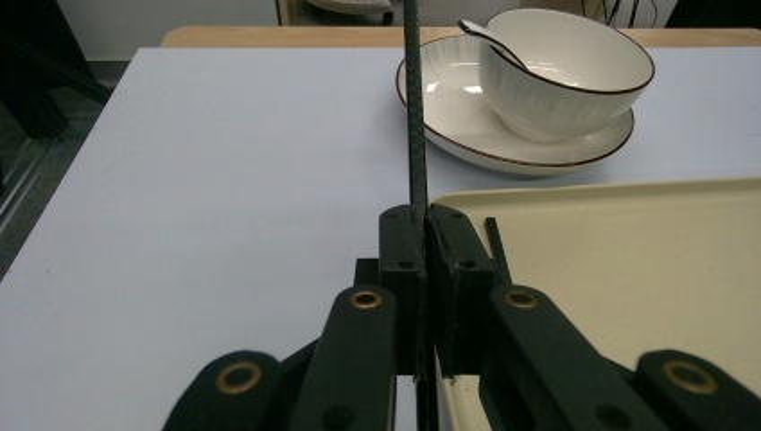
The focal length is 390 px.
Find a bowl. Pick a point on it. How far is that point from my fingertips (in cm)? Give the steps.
Where the fingertips would meet: at (414, 241), depth ≈ 11.4 cm
Bowl: at (555, 101), depth ≈ 23.9 cm
Ahead = object depth − fingertip depth = 23.9 − 11.4 = 12.5 cm
Right of the fingertips ≈ 9.8 cm
Down from the fingertips ≈ -7.8 cm
Straight-line distance = √(ahead² + right² + down²) = √(12.5² + 9.8² + (-7.8)²) = 17.7 cm
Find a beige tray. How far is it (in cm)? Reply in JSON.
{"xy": [638, 252], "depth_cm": 24.1}
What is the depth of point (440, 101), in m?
0.325
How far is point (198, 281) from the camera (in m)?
0.213
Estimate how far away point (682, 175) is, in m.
0.295
